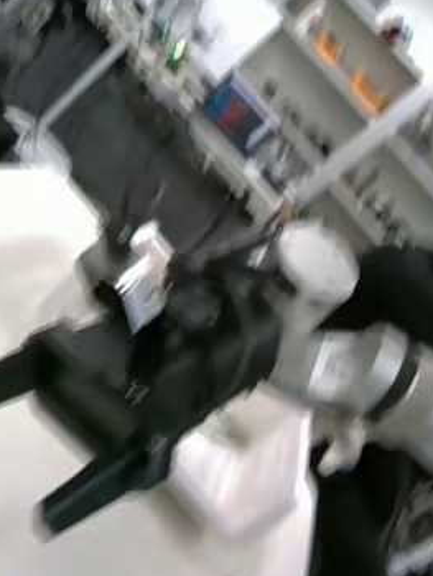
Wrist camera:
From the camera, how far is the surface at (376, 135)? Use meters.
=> I'd estimate 5.098 m.
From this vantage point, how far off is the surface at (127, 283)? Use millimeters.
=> It's about 329 mm away.
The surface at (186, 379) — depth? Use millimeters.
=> I'd say 383 mm.
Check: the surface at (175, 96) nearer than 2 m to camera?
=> no
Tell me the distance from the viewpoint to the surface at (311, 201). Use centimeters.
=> Depth: 529.1 cm.
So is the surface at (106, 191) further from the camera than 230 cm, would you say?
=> yes
